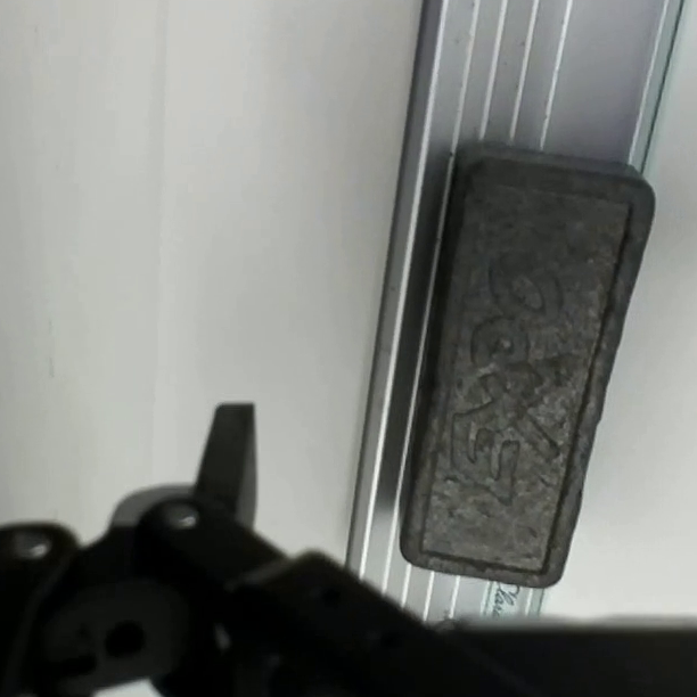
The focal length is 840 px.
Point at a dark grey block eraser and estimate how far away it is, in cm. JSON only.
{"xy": [550, 214], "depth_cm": 21.4}
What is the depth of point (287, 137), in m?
0.373
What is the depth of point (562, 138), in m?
0.234
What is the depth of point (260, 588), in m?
0.092
